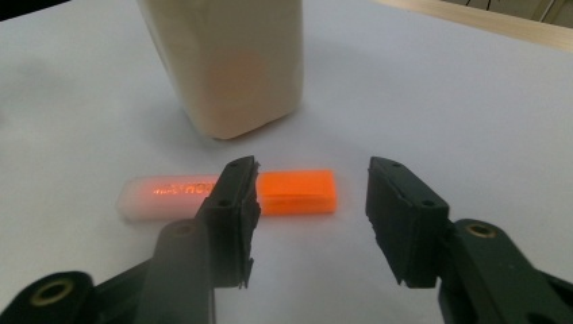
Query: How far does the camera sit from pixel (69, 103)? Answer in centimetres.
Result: Roughly 24.6 centimetres from the viewpoint.
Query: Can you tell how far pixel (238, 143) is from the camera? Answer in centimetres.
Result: Around 20.1 centimetres.
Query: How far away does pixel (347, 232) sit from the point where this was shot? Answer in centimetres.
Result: Close to 15.3 centimetres.
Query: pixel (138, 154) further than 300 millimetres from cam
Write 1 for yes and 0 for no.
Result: 0
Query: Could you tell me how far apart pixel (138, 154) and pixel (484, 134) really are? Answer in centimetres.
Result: Around 23.2 centimetres, point to point.
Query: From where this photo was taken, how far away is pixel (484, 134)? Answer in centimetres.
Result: Around 19.2 centimetres.
